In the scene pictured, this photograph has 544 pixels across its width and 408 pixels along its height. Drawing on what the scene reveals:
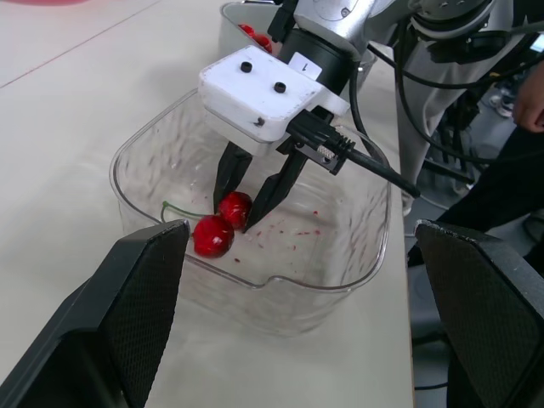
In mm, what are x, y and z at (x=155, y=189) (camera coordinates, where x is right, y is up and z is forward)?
(-89, 11, 253)

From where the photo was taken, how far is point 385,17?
0.640ft

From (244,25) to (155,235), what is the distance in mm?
370

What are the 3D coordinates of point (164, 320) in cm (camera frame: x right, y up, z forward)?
(-2.6, -2.8, 7.9)

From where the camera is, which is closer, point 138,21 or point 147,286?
point 147,286

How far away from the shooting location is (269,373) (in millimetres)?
192

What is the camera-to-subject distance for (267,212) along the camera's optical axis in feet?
0.793

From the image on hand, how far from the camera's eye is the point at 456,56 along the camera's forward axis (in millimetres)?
246

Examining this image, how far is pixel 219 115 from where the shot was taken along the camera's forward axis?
0.513 ft

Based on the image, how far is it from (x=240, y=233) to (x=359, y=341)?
112 millimetres

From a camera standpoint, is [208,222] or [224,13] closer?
[208,222]

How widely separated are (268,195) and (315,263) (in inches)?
2.54

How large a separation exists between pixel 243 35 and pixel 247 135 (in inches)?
8.39

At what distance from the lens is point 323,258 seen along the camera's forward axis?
0.846ft

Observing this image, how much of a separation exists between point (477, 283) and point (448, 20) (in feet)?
0.703

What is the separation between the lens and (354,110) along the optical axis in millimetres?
261

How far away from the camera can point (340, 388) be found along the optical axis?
19.7 centimetres

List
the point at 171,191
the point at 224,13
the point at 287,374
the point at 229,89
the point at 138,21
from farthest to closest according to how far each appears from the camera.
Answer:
the point at 138,21 > the point at 224,13 > the point at 171,191 > the point at 287,374 > the point at 229,89

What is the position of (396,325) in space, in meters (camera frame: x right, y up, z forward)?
(0.089, -0.087, 0.238)

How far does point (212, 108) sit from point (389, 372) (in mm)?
193

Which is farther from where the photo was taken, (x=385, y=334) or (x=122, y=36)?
(x=122, y=36)

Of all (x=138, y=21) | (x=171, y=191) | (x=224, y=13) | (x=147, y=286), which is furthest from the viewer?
(x=138, y=21)

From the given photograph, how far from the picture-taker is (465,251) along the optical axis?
7.7 cm
